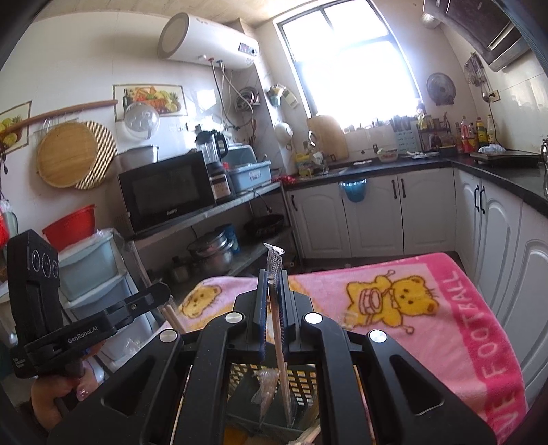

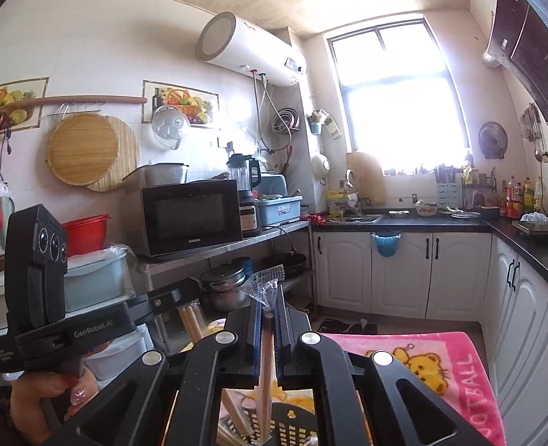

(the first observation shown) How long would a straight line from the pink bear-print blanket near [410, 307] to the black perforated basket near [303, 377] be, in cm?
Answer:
29 cm
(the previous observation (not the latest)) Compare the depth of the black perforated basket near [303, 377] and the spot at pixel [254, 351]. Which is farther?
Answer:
the black perforated basket near [303, 377]
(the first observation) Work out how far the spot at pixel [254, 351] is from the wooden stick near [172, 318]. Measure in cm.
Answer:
13 cm
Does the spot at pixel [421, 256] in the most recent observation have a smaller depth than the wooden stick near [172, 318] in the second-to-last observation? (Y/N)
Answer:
N
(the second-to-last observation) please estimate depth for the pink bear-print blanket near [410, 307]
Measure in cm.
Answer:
33 cm
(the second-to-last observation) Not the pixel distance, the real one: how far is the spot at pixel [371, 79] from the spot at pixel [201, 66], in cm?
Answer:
157 cm
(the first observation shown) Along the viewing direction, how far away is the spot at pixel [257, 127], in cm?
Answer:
179 cm
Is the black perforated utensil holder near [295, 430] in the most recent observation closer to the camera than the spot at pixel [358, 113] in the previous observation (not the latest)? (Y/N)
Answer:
Y
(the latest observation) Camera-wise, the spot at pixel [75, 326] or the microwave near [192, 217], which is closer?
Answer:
the spot at pixel [75, 326]
